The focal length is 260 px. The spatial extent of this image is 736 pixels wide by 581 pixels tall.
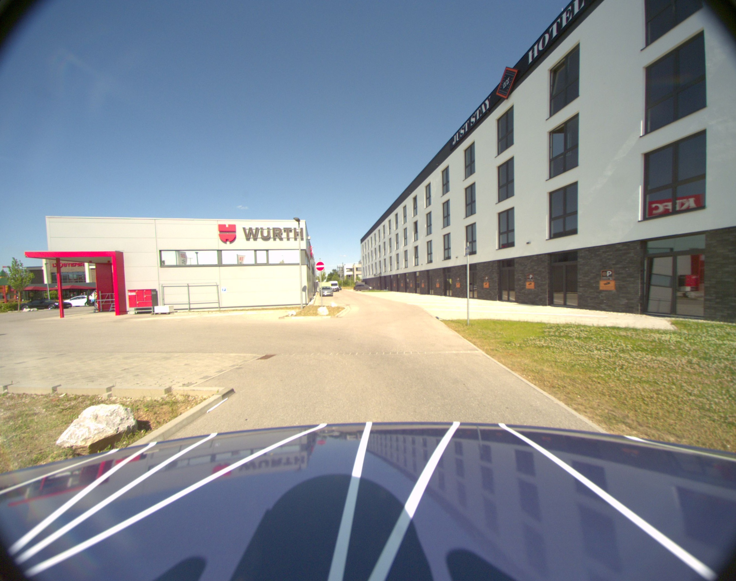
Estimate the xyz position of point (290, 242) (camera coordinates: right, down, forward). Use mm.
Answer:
(-6009, -3890, 19757)

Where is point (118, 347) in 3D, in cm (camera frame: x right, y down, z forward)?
(-840, 182, 865)

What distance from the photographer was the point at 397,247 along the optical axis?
41946 mm

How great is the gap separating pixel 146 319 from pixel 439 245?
79.6 feet

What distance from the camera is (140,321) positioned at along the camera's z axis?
595 inches

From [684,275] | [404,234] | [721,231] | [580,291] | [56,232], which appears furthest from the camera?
[404,234]

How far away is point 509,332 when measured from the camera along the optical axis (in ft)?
27.9

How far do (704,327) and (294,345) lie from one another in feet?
41.2

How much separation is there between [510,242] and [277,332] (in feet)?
50.9

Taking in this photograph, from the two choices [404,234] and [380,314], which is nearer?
[380,314]

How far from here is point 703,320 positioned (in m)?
8.32

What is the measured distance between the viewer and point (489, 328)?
925 centimetres

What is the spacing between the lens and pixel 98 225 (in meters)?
17.5

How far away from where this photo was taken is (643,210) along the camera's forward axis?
9873 mm

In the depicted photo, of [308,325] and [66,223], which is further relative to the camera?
[66,223]

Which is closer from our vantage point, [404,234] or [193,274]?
[193,274]

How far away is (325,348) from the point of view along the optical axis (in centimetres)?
756

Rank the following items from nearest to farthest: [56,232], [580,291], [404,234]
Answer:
1. [580,291]
2. [56,232]
3. [404,234]

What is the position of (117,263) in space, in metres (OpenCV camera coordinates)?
(-16.93, -2.00, 17.40)

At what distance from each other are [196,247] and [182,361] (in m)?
14.8

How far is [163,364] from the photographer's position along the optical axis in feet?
21.7

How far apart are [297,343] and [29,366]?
6.89m

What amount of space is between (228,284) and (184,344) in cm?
1150
